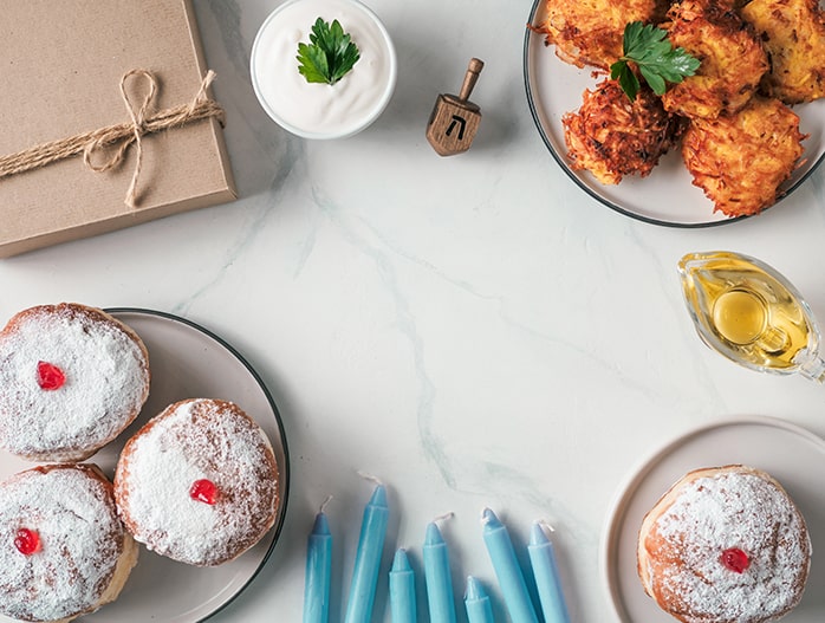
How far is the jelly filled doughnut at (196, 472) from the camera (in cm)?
56.8
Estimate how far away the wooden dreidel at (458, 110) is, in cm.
59.8
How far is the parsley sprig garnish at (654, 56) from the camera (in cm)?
54.3
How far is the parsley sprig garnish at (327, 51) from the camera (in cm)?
56.5
